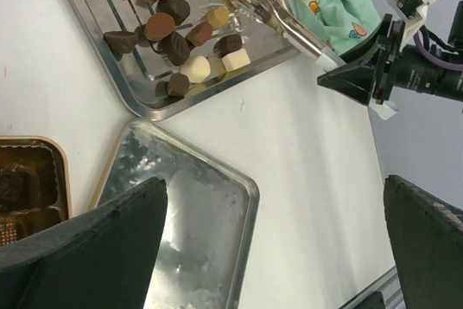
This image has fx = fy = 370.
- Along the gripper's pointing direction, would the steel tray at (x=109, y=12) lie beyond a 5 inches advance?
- yes
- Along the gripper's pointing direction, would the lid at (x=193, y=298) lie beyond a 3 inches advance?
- no
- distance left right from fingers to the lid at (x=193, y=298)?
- Maybe 0.082 meters left.
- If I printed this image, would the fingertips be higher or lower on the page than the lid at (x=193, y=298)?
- In the image, the fingertips appear higher than the lid at (x=193, y=298).
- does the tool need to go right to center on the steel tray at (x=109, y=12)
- no
